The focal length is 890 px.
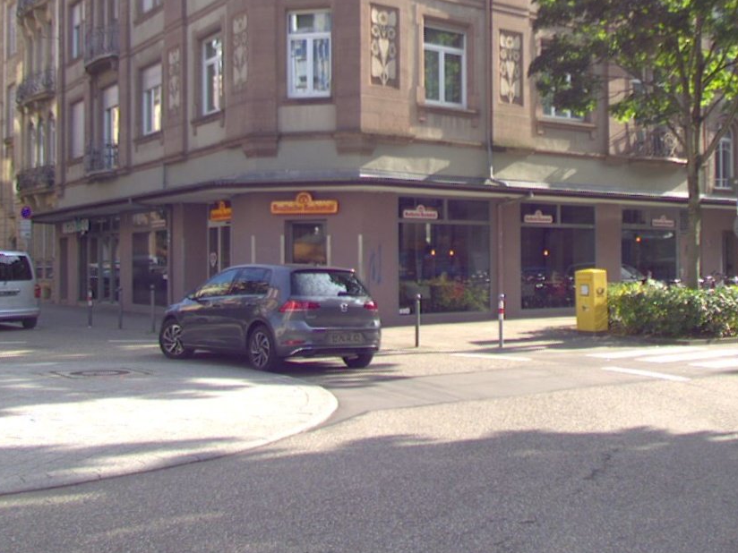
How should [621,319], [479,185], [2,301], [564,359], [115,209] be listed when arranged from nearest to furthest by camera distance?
[564,359], [621,319], [2,301], [479,185], [115,209]

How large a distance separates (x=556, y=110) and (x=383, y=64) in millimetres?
4306

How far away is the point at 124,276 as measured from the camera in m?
27.2

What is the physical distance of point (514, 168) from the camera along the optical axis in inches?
886

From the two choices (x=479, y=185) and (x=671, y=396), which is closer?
(x=671, y=396)

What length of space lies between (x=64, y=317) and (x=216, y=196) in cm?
940

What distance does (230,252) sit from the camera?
22.7m

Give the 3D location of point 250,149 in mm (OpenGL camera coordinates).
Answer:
(-2706, 2812, -20278)

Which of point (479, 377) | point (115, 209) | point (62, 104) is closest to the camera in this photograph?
point (479, 377)

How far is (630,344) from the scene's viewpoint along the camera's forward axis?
686 inches

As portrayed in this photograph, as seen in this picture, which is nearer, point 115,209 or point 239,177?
point 239,177

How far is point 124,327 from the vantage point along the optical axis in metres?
22.1

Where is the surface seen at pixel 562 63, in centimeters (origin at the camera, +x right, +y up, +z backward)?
(391, 420, -1791)

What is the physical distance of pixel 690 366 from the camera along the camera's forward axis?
13.4m

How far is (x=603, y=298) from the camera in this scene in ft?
59.1

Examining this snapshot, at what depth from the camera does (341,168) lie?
1998 cm

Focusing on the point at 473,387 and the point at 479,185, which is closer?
the point at 473,387

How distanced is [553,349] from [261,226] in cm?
729

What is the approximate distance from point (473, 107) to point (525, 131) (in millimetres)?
1747

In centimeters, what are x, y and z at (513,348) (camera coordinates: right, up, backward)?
(269, -129, -1666)

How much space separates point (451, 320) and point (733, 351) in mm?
6800

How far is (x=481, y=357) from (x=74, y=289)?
20.2 meters

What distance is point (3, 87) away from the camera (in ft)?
133
